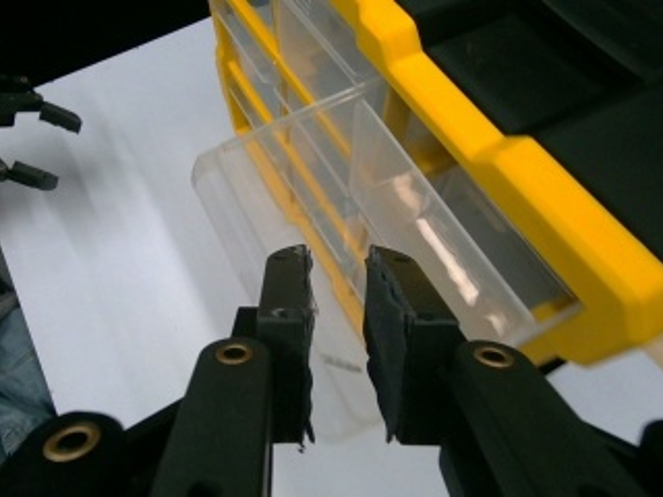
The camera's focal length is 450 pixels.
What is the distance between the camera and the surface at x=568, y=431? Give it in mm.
55 mm
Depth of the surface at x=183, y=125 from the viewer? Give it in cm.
56.7 cm
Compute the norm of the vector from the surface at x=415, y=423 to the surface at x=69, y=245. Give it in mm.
511 mm
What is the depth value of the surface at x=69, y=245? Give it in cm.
48.2 cm
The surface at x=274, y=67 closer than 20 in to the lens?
yes
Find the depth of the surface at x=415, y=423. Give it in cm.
7.7 cm
